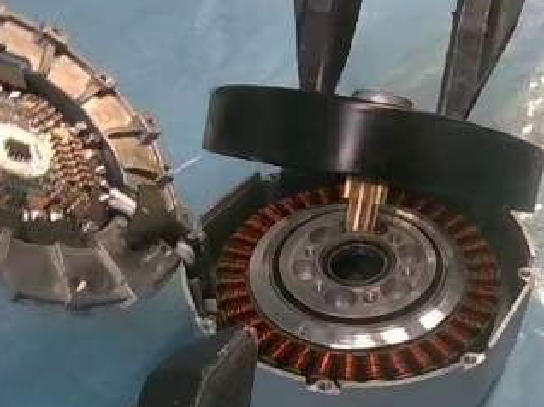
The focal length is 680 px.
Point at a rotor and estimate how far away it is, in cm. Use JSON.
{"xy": [373, 146], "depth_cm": 14.1}
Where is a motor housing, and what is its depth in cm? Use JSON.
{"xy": [354, 301], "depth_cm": 17.2}
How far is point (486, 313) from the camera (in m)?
0.169
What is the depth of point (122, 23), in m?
0.357
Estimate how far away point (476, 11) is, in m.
0.166
